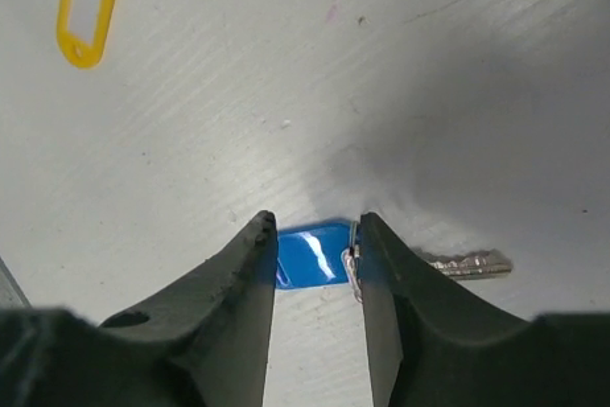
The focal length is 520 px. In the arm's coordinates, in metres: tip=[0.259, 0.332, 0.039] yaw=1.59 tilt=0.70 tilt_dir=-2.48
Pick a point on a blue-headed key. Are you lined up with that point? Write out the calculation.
Blue-headed key: pixel (310, 254)
Spot straight below the gripper: (349, 194)
Gap right in the image ≈ -0.013 m
Gap up in the image ≈ -0.025 m
Image right, in the arm's axes = (cos(yaw), sin(yaw)) = (cos(1.59), sin(1.59)) = (-0.019, 1.000)
Image up, in the arm's axes = (-sin(yaw), cos(yaw)) = (-1.000, -0.019)
Move = gap right × image right + gap up × image up = -0.013 × (-0.019, 1.000) + (-0.025) × (-1.000, -0.019) = (0.025, -0.013) m
Target = tip + move = (0.259, 0.332) + (0.025, -0.013) = (0.284, 0.319) m
Distance to move = √(0.025² + (-0.013)²) = 0.028 m
Lined up (within 0.02 m)? 0.028 ≥ 0.02, so no
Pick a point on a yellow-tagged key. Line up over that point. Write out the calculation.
Yellow-tagged key: pixel (85, 4)
Spot straight below the gripper: (349, 194)
Gap right in the image ≈ -0.110 m
Gap up in the image ≈ 0.058 m
Image right, in the arm's axes = (cos(yaw), sin(yaw)) = (cos(1.59), sin(1.59)) = (-0.019, 1.000)
Image up, in the arm's axes = (-sin(yaw), cos(yaw)) = (-1.000, -0.019)
Move = gap right × image right + gap up × image up = -0.110 × (-0.019, 1.000) + 0.058 × (-1.000, -0.019) = (-0.056, -0.111) m
Target = tip + move = (0.259, 0.332) + (-0.056, -0.111) = (0.203, 0.221) m
Distance to move = √((-0.056)² + (-0.111)²) = 0.124 m
Already lined up (within 0.02 m)? 0.124 ≥ 0.02, so no
